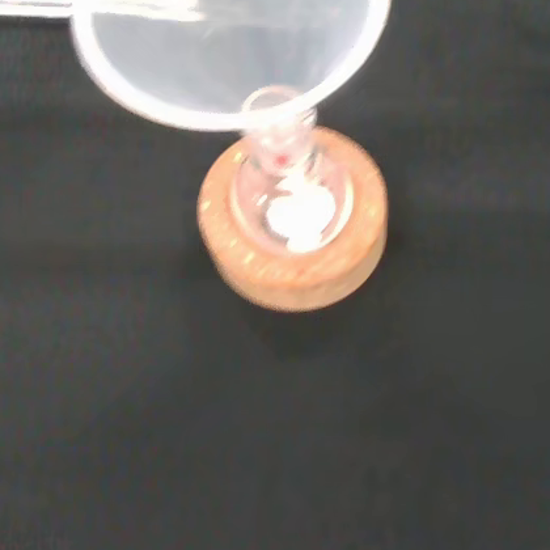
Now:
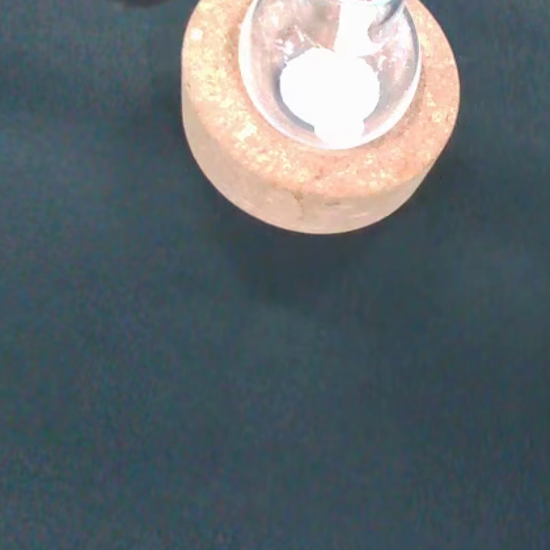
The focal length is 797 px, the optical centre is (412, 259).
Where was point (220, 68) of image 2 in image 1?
[224, 223]
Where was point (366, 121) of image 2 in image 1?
[322, 231]
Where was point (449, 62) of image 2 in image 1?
[372, 174]
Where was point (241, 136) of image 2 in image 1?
[246, 261]
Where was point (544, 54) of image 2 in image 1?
[453, 138]
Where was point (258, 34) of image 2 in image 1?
[242, 196]
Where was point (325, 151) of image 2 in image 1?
[301, 256]
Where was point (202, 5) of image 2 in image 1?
[204, 186]
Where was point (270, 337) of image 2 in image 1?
[298, 383]
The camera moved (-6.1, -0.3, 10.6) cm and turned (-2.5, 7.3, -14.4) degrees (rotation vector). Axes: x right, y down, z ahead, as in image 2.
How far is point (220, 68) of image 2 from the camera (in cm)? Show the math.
Same point in image 1: (224, 223)
Lens distortion: small
Without the rotation = (224, 223) rotated by (2.5, -7.3, 14.4) degrees = (133, 126)
Shift in x = 133 - 220 = -87 px
Pixels from centre = 133 - 412 = -279 px
Depth = (focal length * move right - pixels from centre * move ahead) / shift = (797 * (-6.1) - (-279) * 10.6) / (-87) = (-4861.7 - (-2957.4)) / (-87) = -1904.3 / (-87) = 21.9 cm
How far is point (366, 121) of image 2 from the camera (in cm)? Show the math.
Same point in image 1: (322, 231)
Lens distortion: small
Without the rotation = (322, 231) rotated by (2.5, -7.3, 14.4) degrees = (232, 160)
Shift in x = 232 - 366 = -134 px
Pixels from centre = 232 - 412 = -180 px
Depth = (focal length * move right - pixels from centre * move ahead) / shift = (797 * (-6.1) - (-180) * 10.6) / (-134) = (-4861.7 - (-1908)) / (-134) = -2953.7 / (-134) = 22.0 cm
